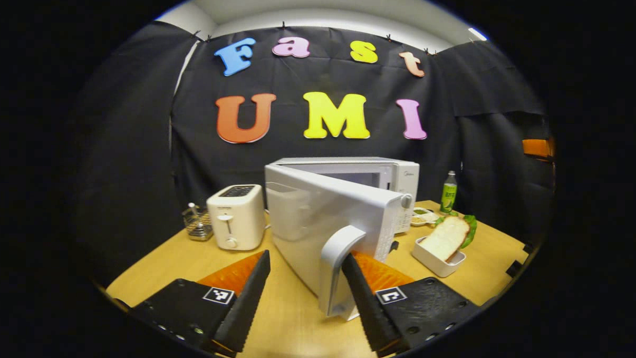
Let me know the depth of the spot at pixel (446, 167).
85.1 centimetres
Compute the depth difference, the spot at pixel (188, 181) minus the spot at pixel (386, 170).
27.2 centimetres
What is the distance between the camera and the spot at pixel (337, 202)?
15.5 centimetres
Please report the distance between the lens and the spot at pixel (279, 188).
27.4 centimetres
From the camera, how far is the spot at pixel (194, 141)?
65.4 centimetres
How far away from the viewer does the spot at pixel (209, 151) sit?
68.7 centimetres
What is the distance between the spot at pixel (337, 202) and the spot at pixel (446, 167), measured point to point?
107.6 centimetres
